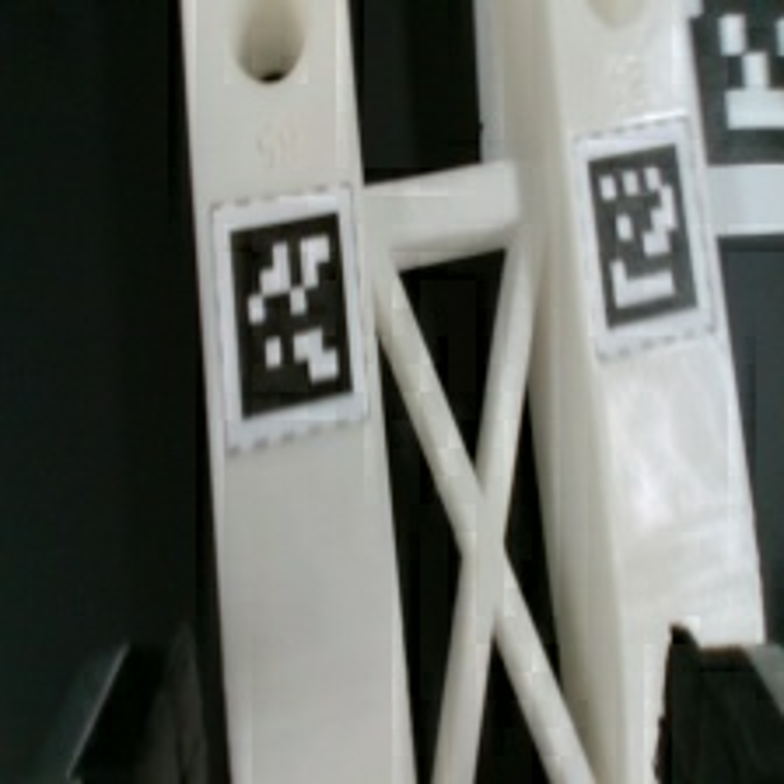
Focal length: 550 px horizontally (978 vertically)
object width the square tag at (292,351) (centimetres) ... 2.3
